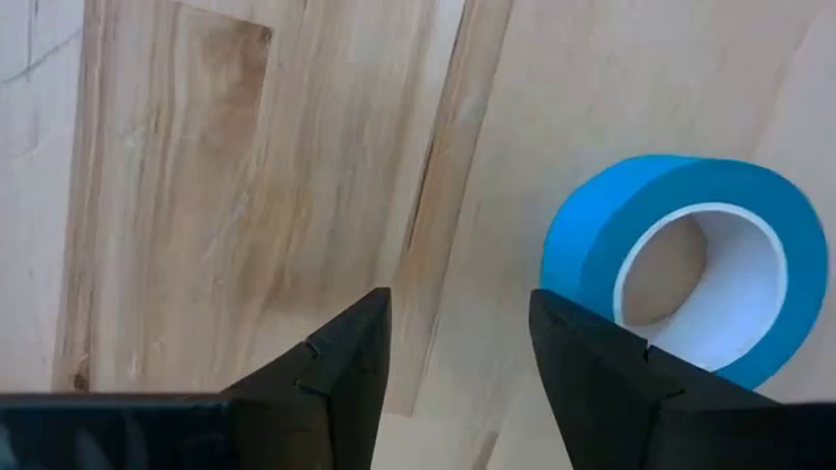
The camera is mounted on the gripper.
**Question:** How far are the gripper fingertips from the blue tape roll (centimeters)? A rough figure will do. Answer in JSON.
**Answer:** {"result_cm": 8}

